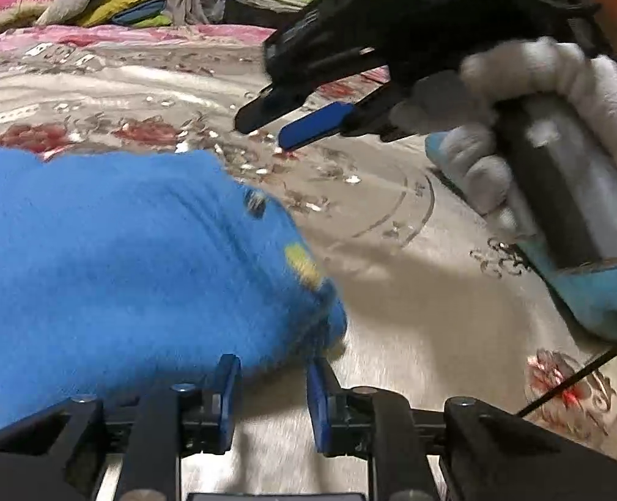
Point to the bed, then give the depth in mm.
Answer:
(394, 277), 310 mm

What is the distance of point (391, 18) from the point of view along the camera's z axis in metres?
0.171

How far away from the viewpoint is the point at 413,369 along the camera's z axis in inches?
9.59

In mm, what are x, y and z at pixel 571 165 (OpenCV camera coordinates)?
(98, -32, 148)

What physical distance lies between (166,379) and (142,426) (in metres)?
0.081

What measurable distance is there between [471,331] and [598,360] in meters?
0.122

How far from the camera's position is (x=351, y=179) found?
0.451 meters

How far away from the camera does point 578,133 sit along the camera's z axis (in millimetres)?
147

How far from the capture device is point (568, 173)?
149 mm

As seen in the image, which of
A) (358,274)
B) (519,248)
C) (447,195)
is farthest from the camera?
(447,195)

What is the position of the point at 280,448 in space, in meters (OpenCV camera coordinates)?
(-0.011, 0.083, 0.179)

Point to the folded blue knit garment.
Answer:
(126,258)

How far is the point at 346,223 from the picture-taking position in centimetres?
36.9

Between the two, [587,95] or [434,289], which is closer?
[587,95]

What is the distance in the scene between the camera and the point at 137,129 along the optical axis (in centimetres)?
44.4

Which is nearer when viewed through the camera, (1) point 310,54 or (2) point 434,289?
(1) point 310,54

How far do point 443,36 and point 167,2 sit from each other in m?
1.931

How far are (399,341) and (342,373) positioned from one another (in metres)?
0.047

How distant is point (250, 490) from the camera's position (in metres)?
0.159
